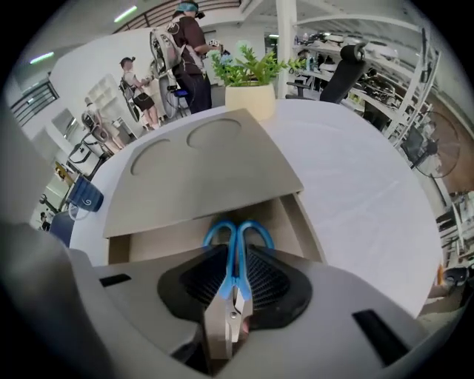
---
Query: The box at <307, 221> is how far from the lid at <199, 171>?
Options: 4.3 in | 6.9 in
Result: 4.3 in
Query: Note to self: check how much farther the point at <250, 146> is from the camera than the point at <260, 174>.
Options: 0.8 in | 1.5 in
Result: 0.8 in
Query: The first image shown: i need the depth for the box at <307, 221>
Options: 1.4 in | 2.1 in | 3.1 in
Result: 3.1 in
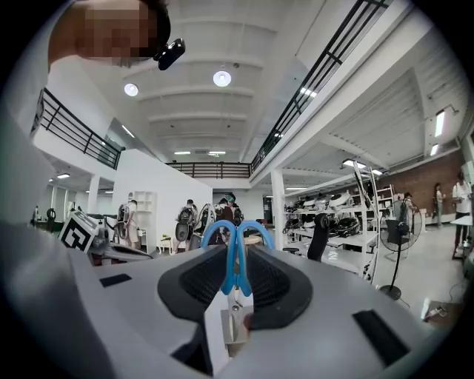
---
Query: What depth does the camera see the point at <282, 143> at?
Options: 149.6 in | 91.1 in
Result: 91.1 in
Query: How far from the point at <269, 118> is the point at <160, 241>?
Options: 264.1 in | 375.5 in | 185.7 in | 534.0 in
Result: 264.1 in
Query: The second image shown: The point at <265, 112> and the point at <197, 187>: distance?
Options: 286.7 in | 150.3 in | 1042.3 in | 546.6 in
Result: 150.3 in
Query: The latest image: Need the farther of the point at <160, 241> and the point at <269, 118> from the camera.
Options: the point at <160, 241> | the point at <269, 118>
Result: the point at <269, 118>
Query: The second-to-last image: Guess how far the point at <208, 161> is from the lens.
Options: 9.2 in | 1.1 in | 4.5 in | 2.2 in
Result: 4.5 in
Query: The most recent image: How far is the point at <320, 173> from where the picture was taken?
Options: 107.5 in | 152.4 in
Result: 152.4 in
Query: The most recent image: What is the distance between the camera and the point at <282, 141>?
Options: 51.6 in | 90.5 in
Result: 90.5 in
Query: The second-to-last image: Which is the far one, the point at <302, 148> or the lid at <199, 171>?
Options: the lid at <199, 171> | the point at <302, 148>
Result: the point at <302, 148>
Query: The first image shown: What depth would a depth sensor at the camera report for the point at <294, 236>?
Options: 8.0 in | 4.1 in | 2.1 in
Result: 4.1 in
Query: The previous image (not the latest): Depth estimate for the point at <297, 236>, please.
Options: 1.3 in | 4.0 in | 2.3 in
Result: 4.0 in
